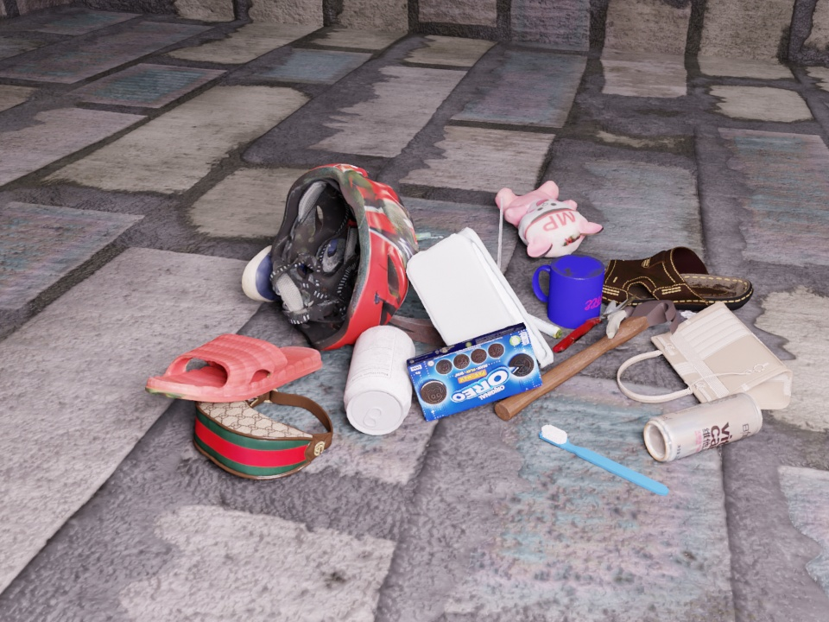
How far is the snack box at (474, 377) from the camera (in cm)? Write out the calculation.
Edges: (414, 391), (534, 353)
Real size parallel to the image plane ≈ 15.2 cm
Size in the image = sqrt((534 - 414)^2 + (391 - 353)^2) = 126 px
Focal length ≈ 790 px
Distance from the camera = focal length * real size / size in the image = 790 * 15.2 / 126 = 95.3 cm
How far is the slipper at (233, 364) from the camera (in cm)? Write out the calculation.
Edges: (166, 369), (320, 368)
Real size parallel to the image plane ≈ 18.4 cm
Size in the image = sqrt((320 - 166)^2 + (369 - 368)^2) = 154 px
Distance from the camera = focal length * real size / size in the image = 790 * 18.4 / 154 = 94.4 cm
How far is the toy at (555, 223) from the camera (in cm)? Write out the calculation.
Edges: (504, 187), (559, 257)
Real size parallel to the image plane ≈ 15.5 cm
Size in the image = sqrt((559 - 504)^2 + (257 - 187)^2) = 89 px
Distance from the camera = focal length * real size / size in the image = 790 * 15.5 / 89 = 137.6 cm
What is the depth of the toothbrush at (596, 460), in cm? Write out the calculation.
Edges: (540, 429), (668, 491)
Real size parallel to the image plane ≈ 16.4 cm
Size in the image = sqrt((668 - 540)^2 + (491 - 429)^2) = 142 px
Distance from the camera = focal length * real size / size in the image = 790 * 16.4 / 142 = 91.2 cm
